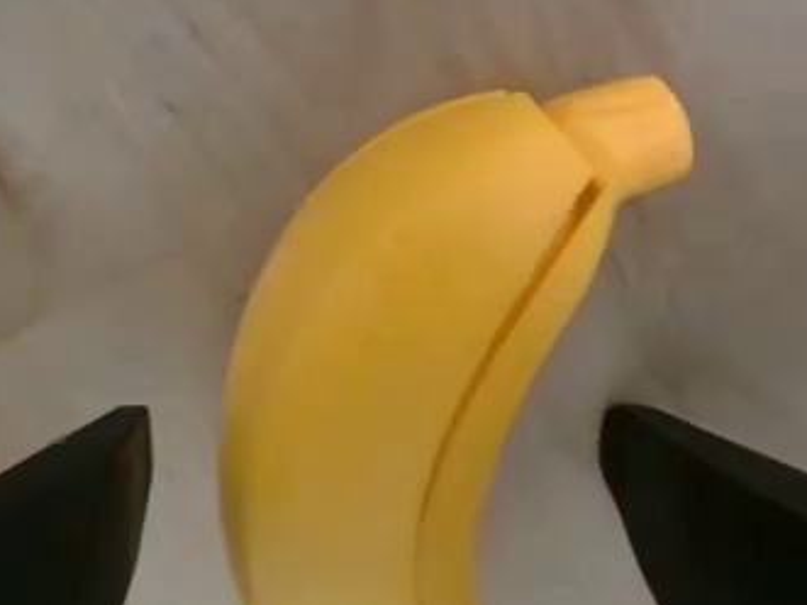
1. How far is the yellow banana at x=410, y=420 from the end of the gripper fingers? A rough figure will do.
roughly 3 cm
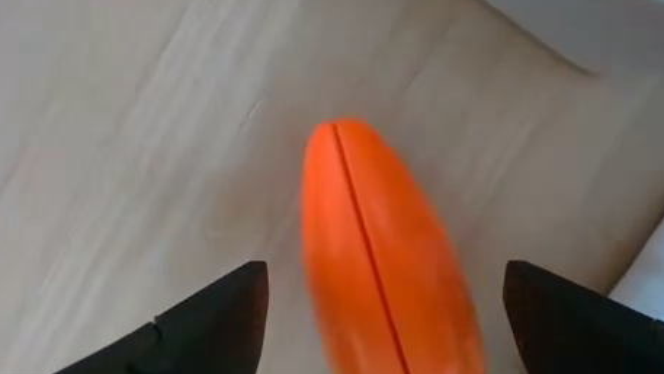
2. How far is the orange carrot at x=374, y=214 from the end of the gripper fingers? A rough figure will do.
roughly 2 cm
